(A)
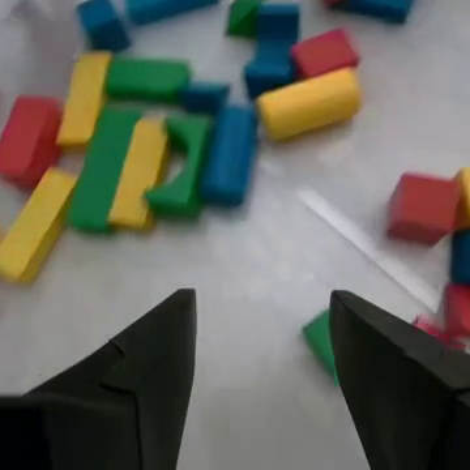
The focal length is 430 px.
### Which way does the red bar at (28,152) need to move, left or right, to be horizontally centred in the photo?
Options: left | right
right

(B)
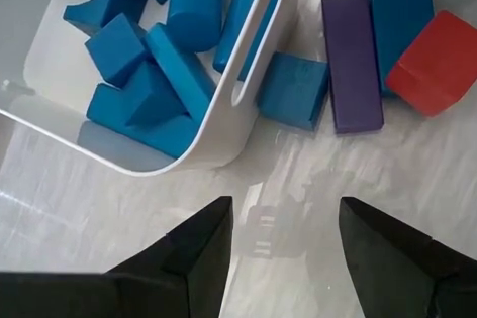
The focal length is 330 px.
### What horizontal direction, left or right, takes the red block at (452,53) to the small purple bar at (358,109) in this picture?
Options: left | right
left

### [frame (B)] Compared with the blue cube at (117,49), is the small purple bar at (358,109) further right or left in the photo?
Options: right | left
right

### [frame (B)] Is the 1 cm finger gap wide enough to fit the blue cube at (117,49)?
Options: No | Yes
No

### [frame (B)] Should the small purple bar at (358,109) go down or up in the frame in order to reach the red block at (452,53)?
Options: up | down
up

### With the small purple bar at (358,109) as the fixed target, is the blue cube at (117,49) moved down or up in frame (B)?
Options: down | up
down

